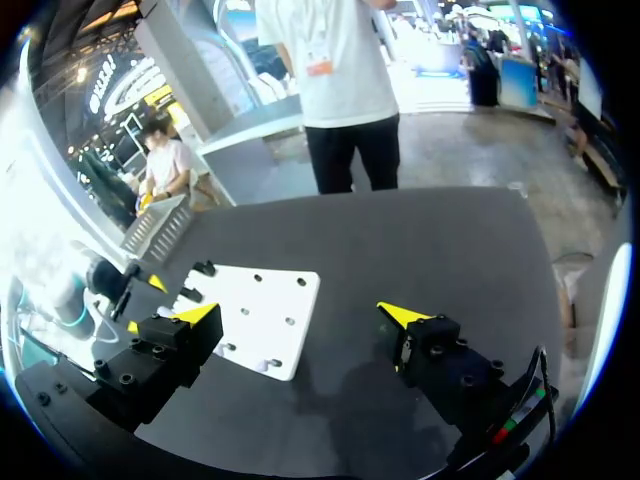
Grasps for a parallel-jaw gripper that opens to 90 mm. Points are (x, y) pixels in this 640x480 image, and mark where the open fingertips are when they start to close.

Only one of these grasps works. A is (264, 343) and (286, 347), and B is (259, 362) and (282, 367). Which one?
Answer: B

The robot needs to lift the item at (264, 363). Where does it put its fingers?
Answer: [[266, 380], [273, 353]]

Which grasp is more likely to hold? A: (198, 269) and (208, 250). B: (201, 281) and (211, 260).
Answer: B

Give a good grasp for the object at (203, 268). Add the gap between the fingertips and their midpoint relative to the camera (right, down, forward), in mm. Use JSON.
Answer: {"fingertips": [[205, 284], [210, 259]], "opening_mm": 62, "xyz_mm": [-199, 75, 385]}

